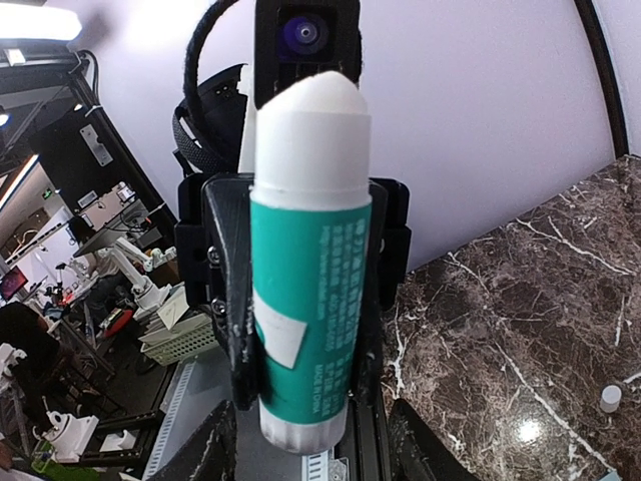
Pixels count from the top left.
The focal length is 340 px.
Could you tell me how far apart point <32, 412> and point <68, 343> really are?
267.3 centimetres
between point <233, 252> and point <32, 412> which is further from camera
Point <32, 412>
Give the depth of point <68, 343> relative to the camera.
265.3 centimetres
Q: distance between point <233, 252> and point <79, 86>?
70.6 centimetres
